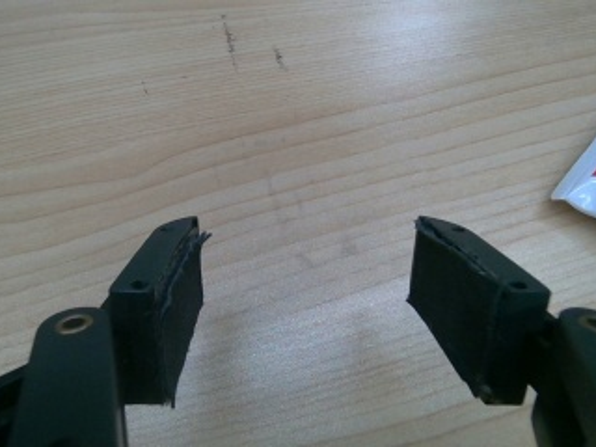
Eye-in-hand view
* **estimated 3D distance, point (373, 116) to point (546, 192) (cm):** 7.2
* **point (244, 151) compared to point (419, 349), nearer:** point (419, 349)
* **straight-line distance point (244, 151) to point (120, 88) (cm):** 6.8
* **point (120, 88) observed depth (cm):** 17.5
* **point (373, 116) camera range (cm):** 17.4
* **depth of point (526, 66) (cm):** 19.3
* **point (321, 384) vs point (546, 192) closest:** point (321, 384)
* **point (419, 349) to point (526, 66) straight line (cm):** 14.4
